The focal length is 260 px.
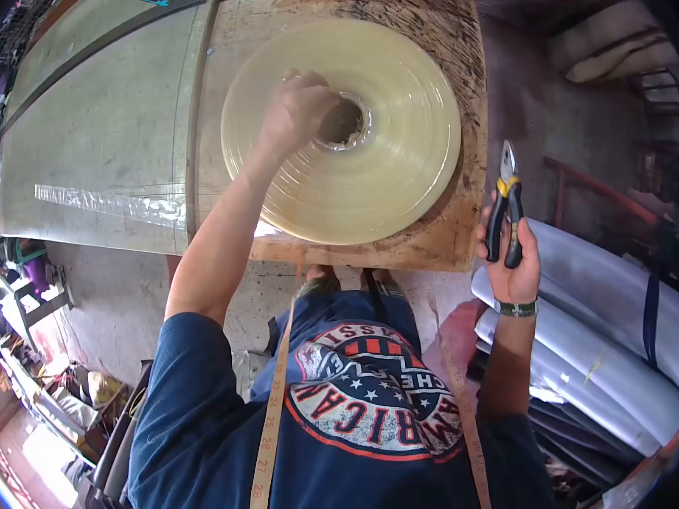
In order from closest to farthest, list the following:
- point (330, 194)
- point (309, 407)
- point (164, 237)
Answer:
point (309, 407) < point (330, 194) < point (164, 237)

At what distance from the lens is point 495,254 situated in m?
0.311

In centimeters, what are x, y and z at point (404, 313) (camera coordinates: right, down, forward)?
(16.1, 14.6, 62.0)

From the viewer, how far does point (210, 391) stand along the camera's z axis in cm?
19.9

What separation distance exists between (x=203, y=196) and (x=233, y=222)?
0.216 metres

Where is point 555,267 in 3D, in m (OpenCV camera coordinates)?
(0.953, 0.063, 0.857)

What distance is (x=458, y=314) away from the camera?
142.5 cm

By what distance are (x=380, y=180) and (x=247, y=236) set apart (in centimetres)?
20.9

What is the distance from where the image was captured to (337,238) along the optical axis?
15.99 inches

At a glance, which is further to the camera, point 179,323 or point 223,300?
point 223,300

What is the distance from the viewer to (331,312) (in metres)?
0.570

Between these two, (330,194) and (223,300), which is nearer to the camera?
(223,300)

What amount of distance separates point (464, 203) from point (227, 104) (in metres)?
0.451

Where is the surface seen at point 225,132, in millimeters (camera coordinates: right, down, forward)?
(-185, -200, 365)

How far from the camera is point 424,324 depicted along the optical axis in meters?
1.435

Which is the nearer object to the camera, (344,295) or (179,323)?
(179,323)

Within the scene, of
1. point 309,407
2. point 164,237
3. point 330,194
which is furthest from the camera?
point 164,237

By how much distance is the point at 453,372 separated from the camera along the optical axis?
0.275m

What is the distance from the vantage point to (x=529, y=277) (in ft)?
0.839

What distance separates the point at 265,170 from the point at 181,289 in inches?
7.14

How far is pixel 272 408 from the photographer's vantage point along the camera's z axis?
0.703 ft

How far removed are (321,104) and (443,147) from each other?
19.9 cm

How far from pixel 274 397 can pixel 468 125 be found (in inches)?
20.36
